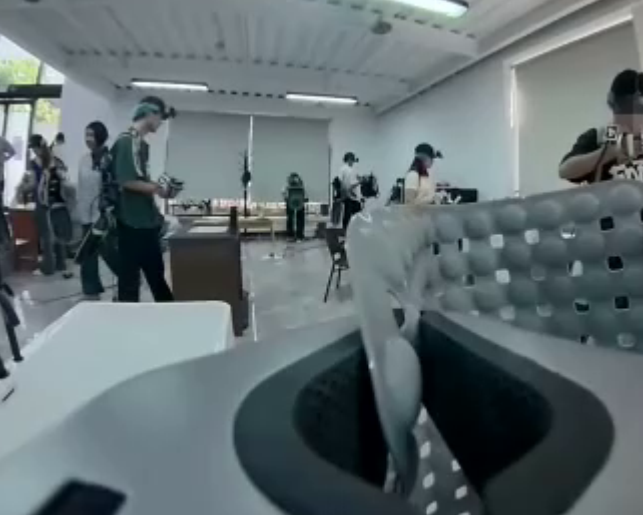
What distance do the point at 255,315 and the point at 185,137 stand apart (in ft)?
12.920

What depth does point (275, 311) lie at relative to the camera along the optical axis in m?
2.848

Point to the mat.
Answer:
(575,265)

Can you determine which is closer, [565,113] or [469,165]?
[565,113]

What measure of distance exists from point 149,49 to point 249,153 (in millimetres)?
2368

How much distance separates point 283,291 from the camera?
333.2 cm

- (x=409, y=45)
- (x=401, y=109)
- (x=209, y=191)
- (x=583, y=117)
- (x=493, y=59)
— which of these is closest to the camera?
(x=583, y=117)

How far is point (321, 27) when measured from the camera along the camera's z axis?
2790 millimetres

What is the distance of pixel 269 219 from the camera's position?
5.590 meters

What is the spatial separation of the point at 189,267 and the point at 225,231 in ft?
1.229

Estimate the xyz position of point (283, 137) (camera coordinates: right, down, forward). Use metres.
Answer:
(-0.748, -2.078, 5.205)

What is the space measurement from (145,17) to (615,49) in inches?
188.56

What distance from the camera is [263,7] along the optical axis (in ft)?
7.133

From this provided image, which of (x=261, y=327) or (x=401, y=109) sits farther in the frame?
(x=401, y=109)

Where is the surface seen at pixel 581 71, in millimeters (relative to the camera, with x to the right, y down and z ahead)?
(2348, -1603, 1720)

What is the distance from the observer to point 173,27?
2.840 meters

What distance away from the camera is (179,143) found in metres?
5.190

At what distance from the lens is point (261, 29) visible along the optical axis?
2.898m
